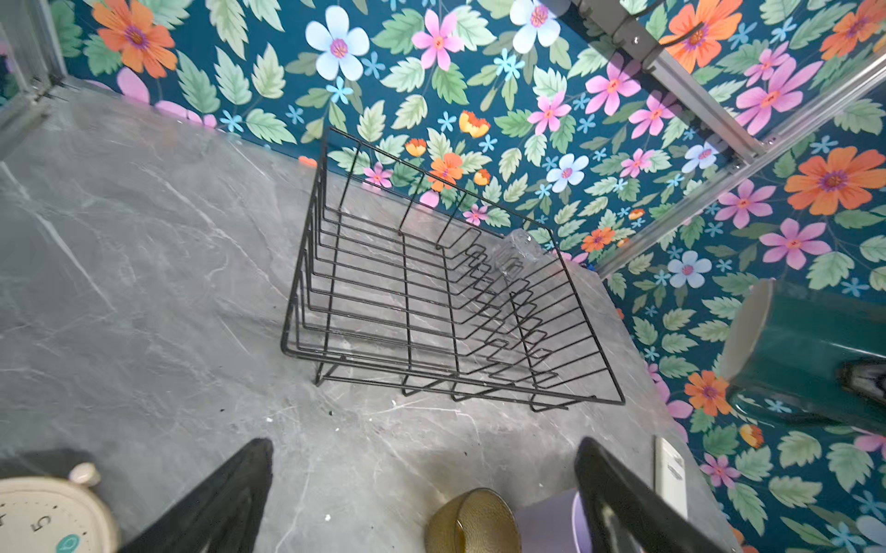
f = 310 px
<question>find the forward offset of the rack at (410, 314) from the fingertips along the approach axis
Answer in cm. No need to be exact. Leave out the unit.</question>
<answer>34</answer>
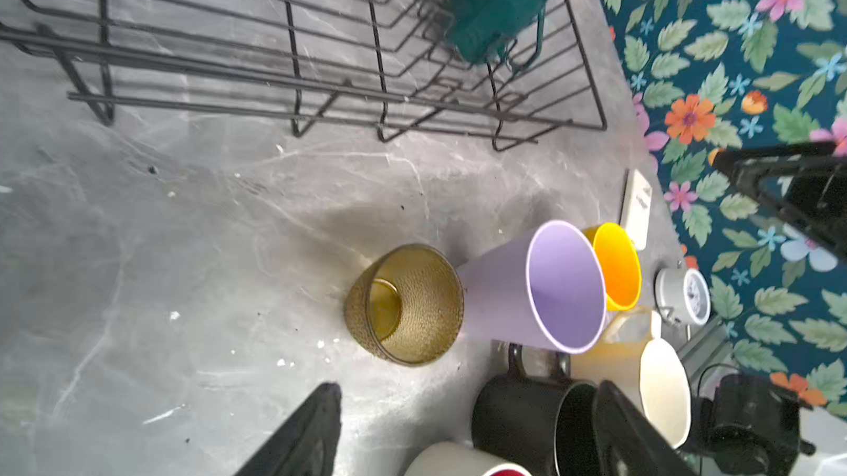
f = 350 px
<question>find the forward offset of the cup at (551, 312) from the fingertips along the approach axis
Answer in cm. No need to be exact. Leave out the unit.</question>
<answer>16</answer>
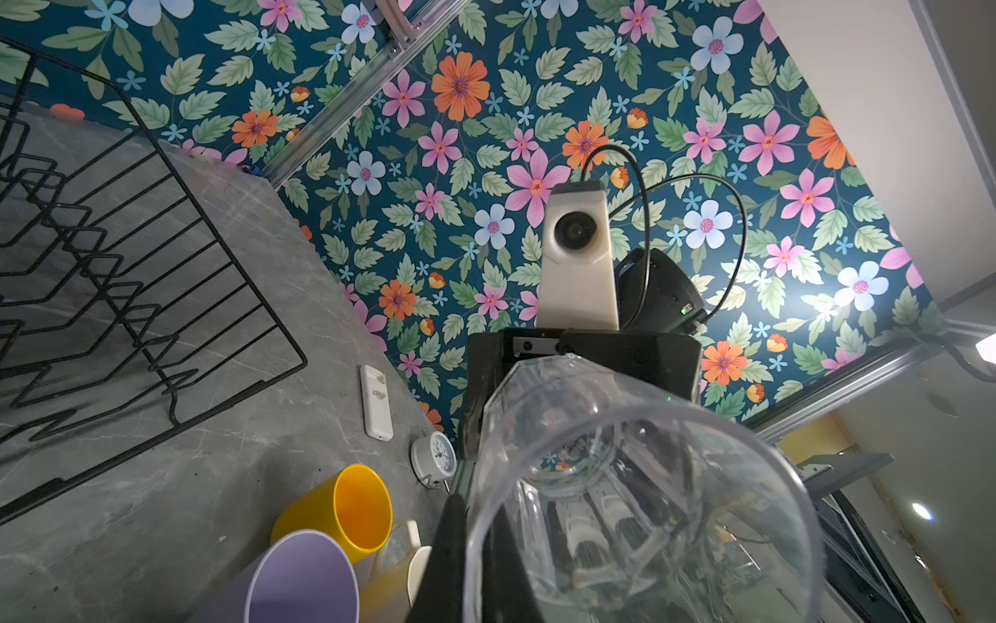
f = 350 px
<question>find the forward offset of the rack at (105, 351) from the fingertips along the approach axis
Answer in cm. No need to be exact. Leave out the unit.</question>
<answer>22</answer>
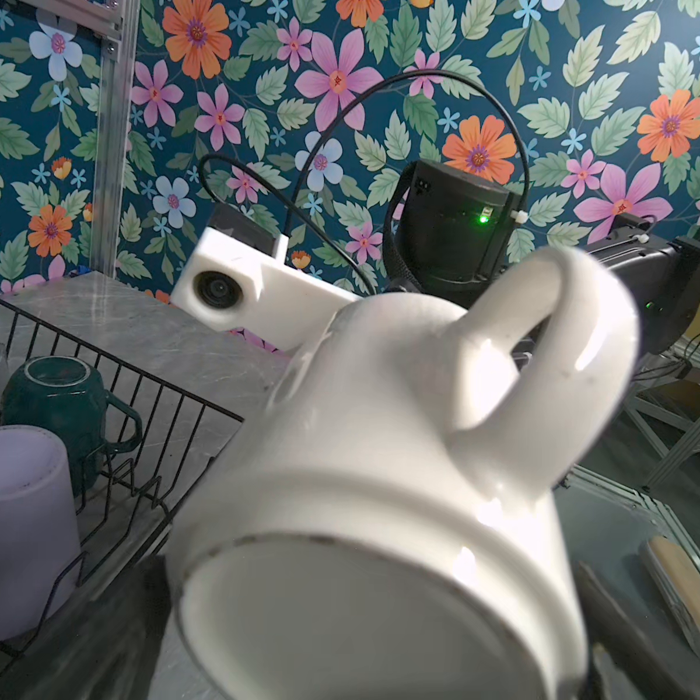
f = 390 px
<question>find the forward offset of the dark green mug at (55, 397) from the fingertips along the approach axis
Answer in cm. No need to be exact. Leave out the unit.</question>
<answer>22</answer>
